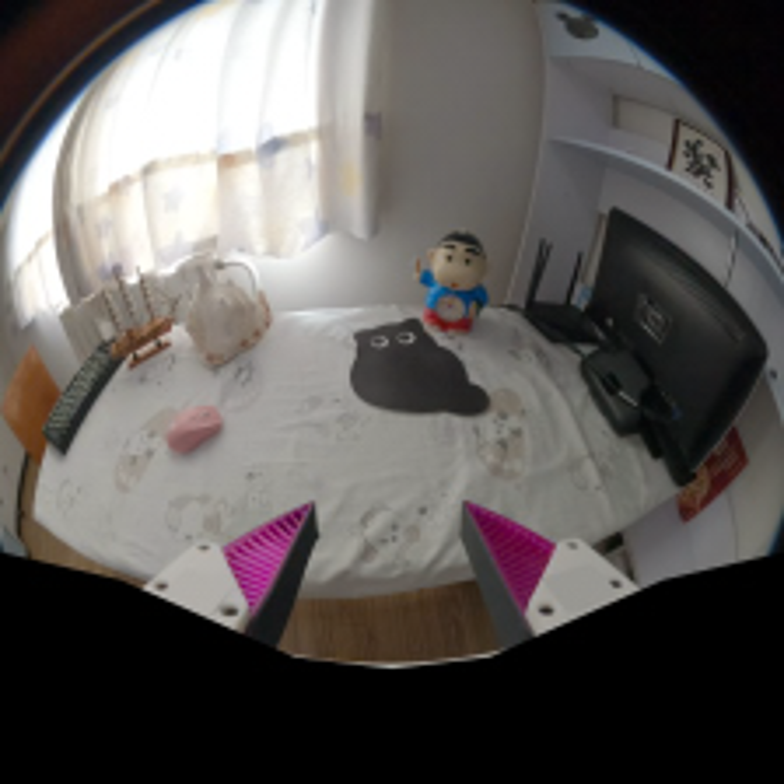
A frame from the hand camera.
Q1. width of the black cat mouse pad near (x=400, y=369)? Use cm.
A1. Roughly 18.4 centimeters.

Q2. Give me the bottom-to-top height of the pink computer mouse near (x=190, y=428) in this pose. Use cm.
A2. Roughly 2.5 centimeters.

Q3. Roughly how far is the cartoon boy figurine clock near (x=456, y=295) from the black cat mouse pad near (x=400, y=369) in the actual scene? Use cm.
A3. Roughly 16.6 centimeters.

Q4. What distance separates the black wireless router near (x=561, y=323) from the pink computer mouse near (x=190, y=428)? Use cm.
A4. Roughly 74.7 centimeters.

